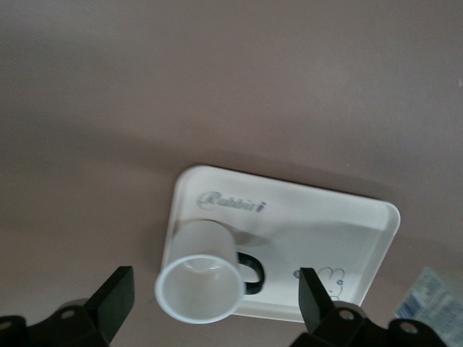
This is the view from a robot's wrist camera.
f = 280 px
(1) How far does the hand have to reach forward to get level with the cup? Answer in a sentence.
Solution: The forward offset of the cup from the gripper's fingertips along the tool axis is 18.0cm.
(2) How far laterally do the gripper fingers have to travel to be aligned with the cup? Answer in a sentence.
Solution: The sideways correction needed to align the end effector with the cup is 3.2cm left.
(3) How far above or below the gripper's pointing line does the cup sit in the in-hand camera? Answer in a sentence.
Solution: To line the gripper up with the cup in its own frame, it must move 9.3cm down.
